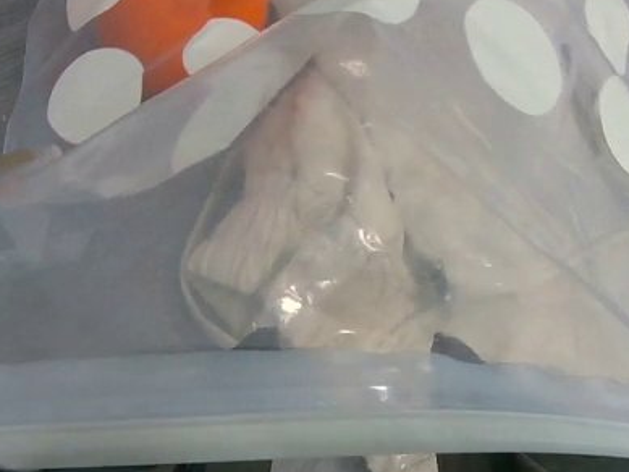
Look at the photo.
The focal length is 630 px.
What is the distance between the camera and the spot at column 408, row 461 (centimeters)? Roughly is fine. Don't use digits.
twenty-two centimetres

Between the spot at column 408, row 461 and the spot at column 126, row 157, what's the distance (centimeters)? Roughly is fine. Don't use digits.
fourteen centimetres

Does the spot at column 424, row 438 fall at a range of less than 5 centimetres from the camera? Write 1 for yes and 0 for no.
0

